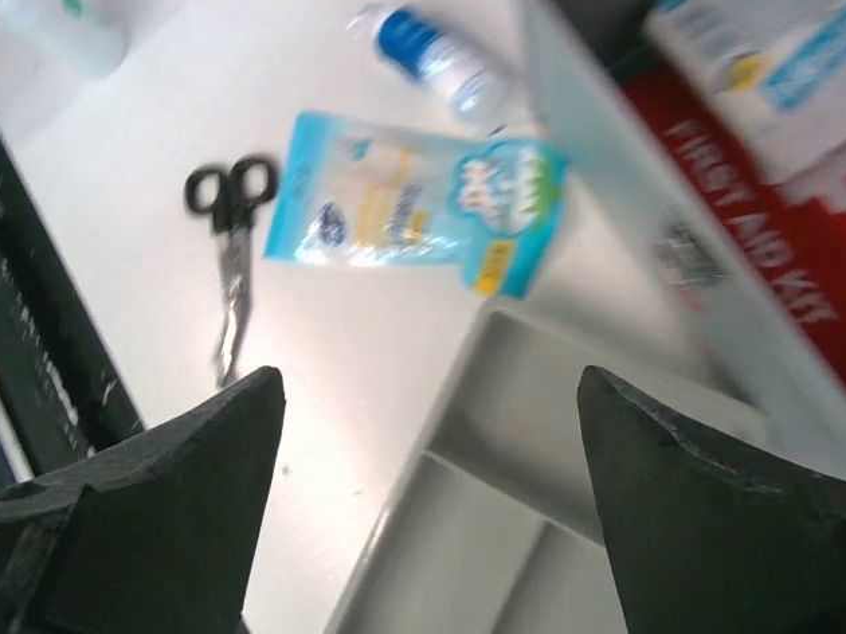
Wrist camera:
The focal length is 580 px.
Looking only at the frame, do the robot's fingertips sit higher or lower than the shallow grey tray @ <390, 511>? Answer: higher
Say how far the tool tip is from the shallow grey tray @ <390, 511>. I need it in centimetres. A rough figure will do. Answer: 17 centimetres
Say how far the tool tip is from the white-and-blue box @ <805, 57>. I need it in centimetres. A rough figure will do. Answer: 22 centimetres
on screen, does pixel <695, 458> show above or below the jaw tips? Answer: below
